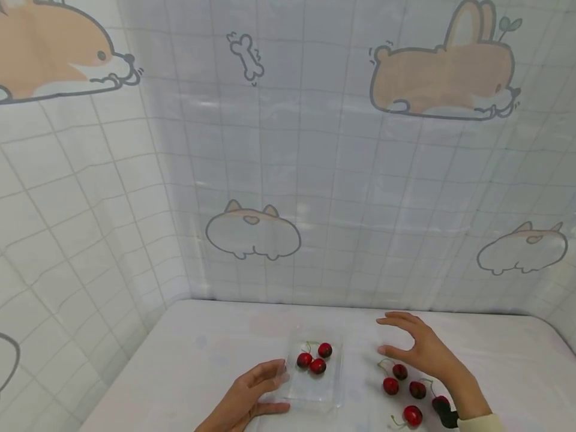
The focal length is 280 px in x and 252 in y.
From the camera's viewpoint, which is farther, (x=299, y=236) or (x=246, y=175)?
(x=299, y=236)

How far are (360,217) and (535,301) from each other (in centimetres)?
53.7

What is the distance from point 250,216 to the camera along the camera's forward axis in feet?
2.001

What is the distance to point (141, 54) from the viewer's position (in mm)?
490

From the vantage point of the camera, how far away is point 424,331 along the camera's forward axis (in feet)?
1.553

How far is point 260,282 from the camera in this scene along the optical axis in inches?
28.66

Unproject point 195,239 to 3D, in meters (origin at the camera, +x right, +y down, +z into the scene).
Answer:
(-0.208, 0.060, 0.688)

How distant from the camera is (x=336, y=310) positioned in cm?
73.0

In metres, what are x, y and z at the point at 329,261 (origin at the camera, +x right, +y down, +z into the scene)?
(0.097, 0.120, 0.651)

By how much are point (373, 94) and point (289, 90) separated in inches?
5.38

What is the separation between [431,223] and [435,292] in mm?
241

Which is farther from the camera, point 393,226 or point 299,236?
point 299,236

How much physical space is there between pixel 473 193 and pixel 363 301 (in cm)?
40.7

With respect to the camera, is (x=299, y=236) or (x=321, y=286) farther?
(x=321, y=286)

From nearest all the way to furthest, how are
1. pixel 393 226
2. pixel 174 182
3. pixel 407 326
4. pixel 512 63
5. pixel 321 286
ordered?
pixel 512 63, pixel 407 326, pixel 393 226, pixel 174 182, pixel 321 286

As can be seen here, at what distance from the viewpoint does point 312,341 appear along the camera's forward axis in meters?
0.634

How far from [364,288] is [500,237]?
0.337 m

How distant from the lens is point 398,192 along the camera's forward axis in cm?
51.0

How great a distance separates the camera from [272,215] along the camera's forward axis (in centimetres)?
59.4

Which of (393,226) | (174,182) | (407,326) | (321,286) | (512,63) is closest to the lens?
(512,63)

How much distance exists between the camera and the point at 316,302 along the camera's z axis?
2.442 feet

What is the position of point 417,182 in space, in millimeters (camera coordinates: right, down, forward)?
(243, -71, 493)

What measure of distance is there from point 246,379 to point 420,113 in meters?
0.602
